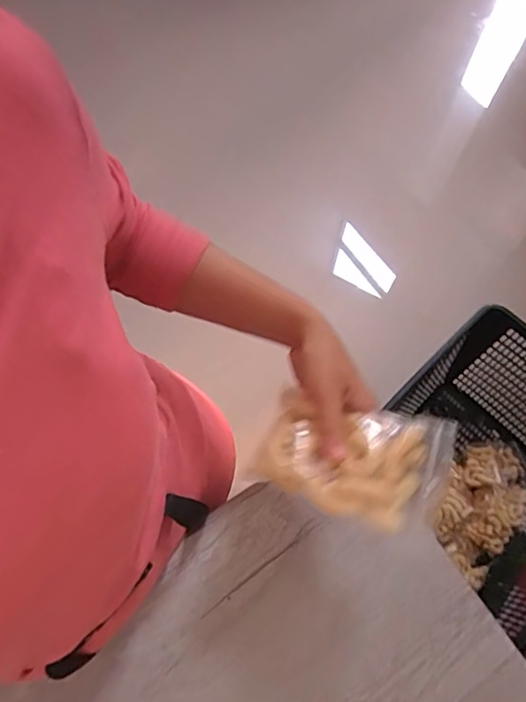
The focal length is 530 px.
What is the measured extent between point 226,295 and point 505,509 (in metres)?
1.02

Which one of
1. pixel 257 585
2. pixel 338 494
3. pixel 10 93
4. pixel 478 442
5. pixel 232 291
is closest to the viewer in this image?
pixel 10 93

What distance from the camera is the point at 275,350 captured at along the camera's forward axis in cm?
97.6

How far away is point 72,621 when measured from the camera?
318 millimetres

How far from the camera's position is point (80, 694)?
43.4cm

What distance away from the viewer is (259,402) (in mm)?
958

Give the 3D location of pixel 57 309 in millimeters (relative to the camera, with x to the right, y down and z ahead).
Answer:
(-91, -18, 237)

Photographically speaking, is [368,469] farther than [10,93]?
Yes

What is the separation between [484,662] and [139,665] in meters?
0.30

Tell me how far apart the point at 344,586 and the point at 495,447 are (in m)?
0.98

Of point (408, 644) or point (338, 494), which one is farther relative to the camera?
point (408, 644)

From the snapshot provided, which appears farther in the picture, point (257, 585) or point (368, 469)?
point (257, 585)

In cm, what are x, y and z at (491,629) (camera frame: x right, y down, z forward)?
(20.8, 25.3, 47.4)

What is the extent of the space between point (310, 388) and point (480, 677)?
298 mm

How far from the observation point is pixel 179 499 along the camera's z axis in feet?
1.42

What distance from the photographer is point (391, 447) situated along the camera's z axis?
39.6cm

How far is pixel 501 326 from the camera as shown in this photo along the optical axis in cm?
116.8

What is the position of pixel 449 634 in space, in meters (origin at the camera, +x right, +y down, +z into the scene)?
(0.167, 0.253, 0.468)

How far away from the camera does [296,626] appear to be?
1.549 feet

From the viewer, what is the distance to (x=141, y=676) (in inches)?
17.64

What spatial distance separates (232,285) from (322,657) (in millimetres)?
330

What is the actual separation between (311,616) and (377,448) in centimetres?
18.8

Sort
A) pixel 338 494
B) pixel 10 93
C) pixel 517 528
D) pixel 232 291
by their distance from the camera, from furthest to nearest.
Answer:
pixel 517 528 > pixel 232 291 > pixel 338 494 > pixel 10 93
